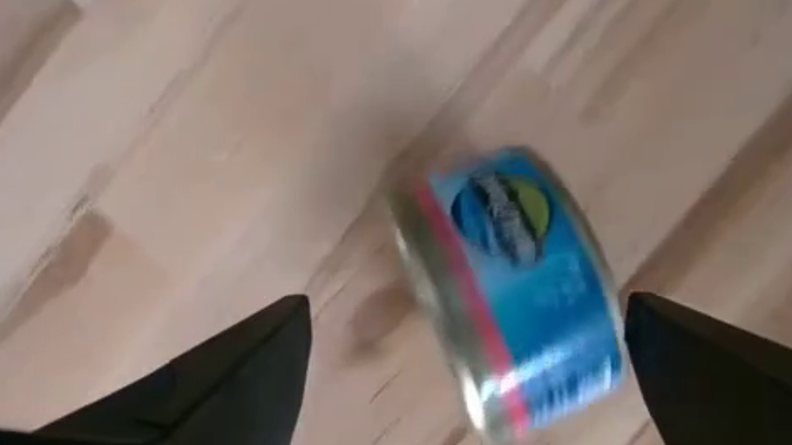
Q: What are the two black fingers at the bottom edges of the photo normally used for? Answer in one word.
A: Gripping
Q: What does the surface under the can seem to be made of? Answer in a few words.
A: Wood, or a wood-look material
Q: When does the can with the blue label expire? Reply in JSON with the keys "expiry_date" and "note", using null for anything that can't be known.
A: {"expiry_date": null, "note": "The expiry date can't be told from this photo."}
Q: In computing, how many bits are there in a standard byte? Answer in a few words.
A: Eight bits
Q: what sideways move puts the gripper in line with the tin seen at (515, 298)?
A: 0.013 m right
